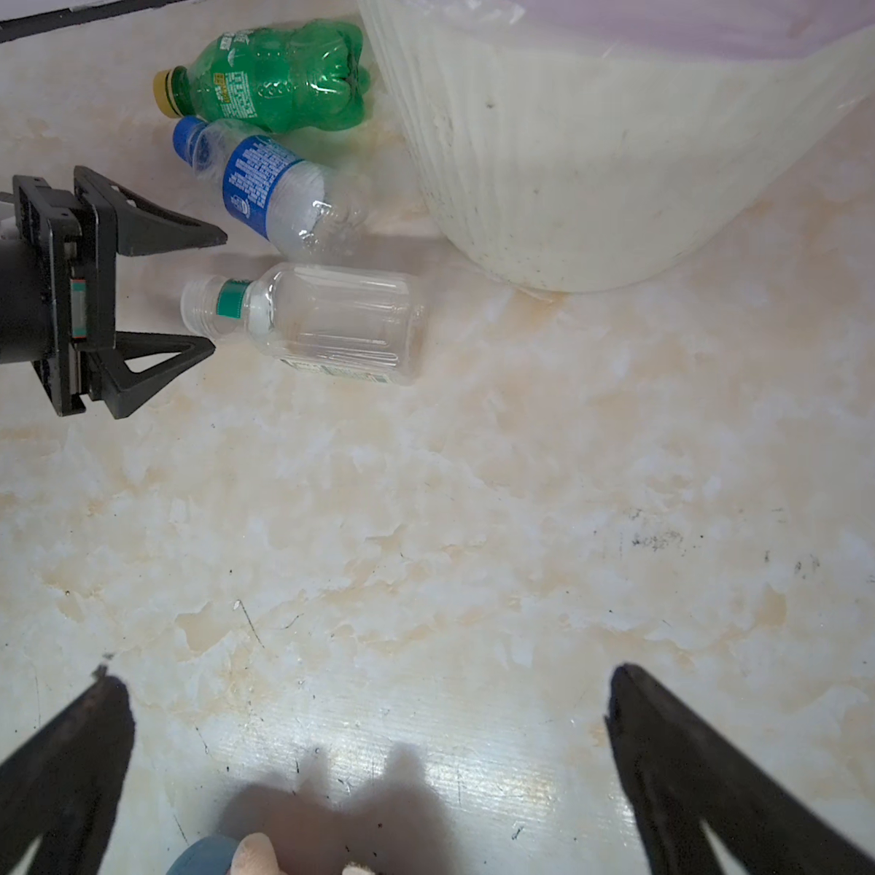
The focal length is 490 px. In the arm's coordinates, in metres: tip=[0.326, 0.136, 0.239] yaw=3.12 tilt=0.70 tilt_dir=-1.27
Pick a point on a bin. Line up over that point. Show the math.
Bin: pixel (560, 151)
Spot straight below the gripper: (455, 571)
Gap right in the picture ≈ 0.056 m
Gap up in the picture ≈ 0.151 m
Picture right, in the arm's axes = (cos(yaw), sin(yaw)) = (cos(3.12), sin(3.12)) = (-1.000, 0.022)
Picture up, in the arm's axes = (-sin(yaw), cos(yaw)) = (-0.022, -1.000)
Move = gap right * picture right + gap up * picture up = 0.056 * (-1.000, 0.022) + 0.151 * (-0.022, -1.000) = (-0.059, -0.150) m
Goal = tip + move = (0.326, 0.136) + (-0.059, -0.150) = (0.267, -0.014) m
Length of the move = sqrt((-0.059)^2 + (-0.150)^2) = 0.161 m
Lined up already (within 0.02 m)? 0.161 >= 0.02, so no
